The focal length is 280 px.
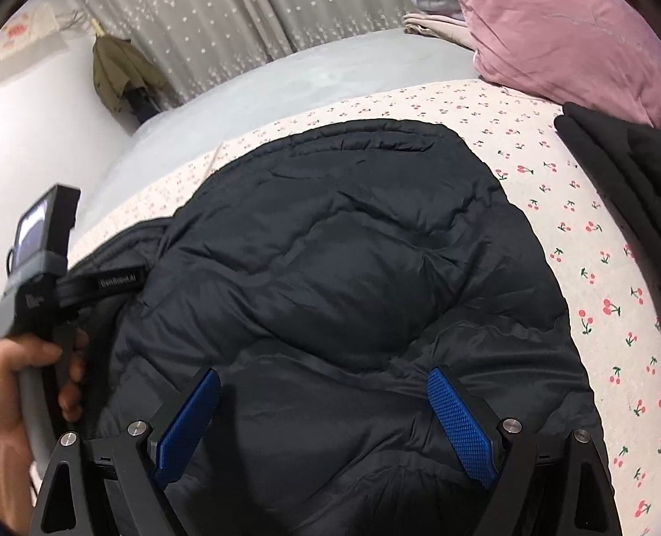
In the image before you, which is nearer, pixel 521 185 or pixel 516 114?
pixel 521 185

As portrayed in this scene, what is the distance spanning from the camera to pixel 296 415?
4.48 inches

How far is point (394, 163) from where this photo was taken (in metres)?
0.184

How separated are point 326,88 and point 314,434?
0.533m

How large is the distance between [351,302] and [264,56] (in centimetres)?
237.8

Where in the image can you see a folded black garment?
(633, 191)

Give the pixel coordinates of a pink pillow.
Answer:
[574,37]

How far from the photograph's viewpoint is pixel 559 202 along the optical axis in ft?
0.556

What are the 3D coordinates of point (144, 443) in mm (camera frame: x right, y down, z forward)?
(-54, 49, 56)

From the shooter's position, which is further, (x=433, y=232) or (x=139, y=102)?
(x=139, y=102)

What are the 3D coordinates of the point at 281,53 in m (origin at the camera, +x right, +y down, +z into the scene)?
(-0.361, -1.668, 1.678)

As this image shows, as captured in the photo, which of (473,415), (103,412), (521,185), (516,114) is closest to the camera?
(473,415)

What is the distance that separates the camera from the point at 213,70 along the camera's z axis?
1756 millimetres

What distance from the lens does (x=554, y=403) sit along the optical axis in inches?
3.38

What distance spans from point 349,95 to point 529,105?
10.90 inches

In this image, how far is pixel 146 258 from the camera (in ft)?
0.731

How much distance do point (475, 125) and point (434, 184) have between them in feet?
0.584

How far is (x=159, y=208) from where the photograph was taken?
37.5cm

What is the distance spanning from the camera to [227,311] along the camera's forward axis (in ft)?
0.478
